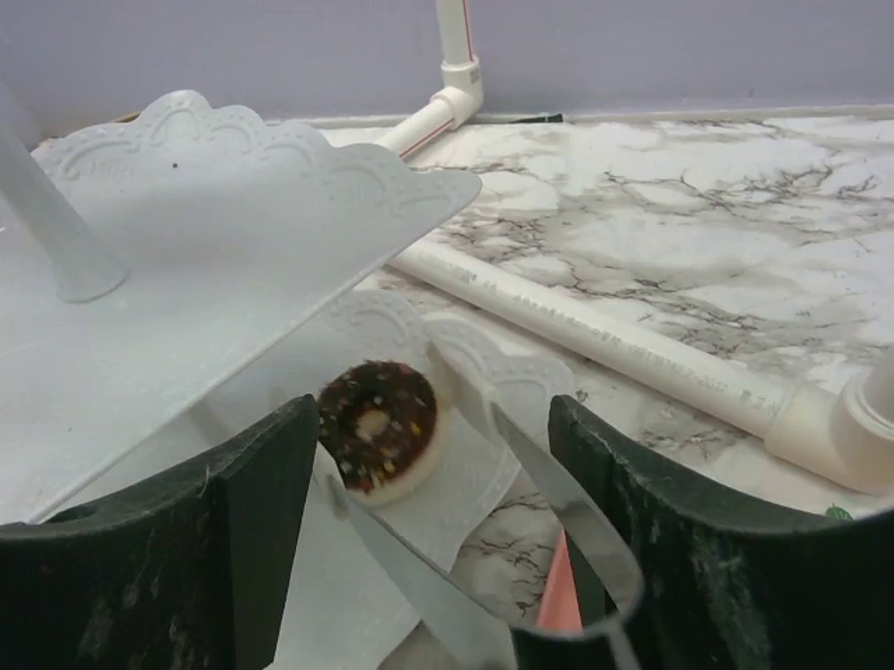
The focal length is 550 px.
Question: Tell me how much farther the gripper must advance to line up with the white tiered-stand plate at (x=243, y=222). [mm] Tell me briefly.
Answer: The white tiered-stand plate at (x=243, y=222) is 76mm ahead.

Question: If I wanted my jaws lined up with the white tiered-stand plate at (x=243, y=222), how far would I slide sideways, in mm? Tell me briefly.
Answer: About 68mm to the left, I think.

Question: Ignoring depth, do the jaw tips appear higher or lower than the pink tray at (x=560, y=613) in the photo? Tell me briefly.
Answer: In the photo, the jaw tips appear higher than the pink tray at (x=560, y=613).

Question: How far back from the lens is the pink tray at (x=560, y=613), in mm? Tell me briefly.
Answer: 206mm, roughly.

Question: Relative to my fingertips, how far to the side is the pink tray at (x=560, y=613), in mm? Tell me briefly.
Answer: I'd say 47mm to the right.

